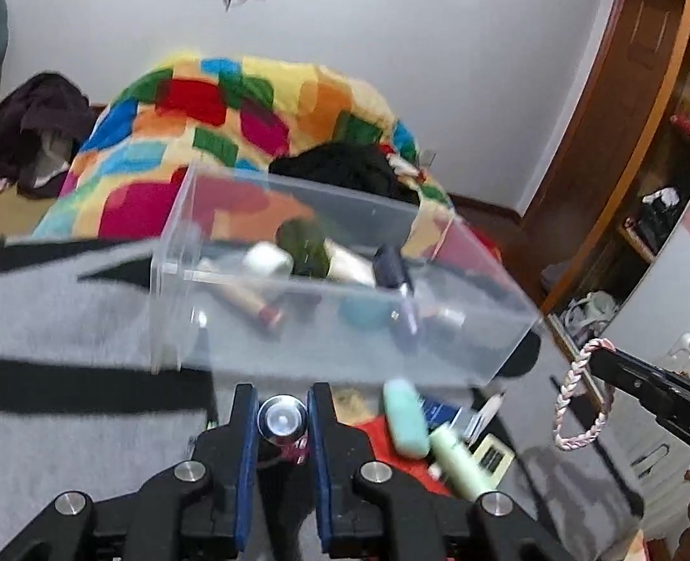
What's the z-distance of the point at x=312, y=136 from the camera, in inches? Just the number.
36.2
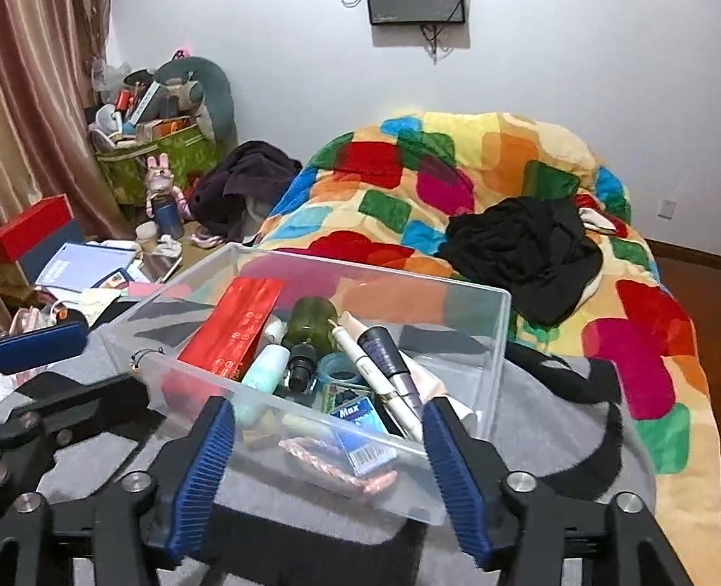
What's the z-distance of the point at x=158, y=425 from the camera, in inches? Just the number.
10.0
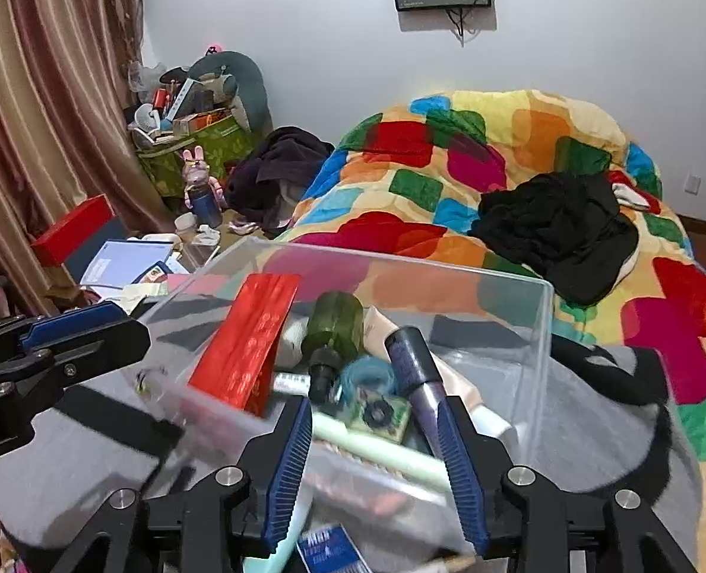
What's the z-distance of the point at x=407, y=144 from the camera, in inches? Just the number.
30.1
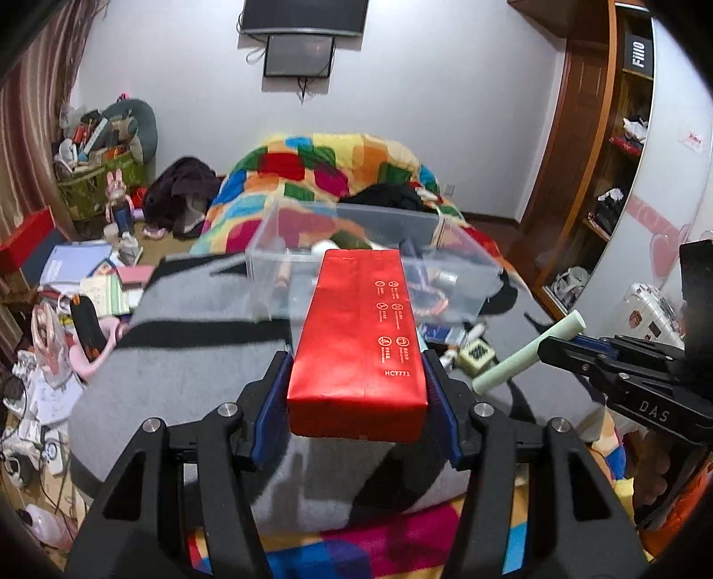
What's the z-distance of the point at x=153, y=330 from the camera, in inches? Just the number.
8.4
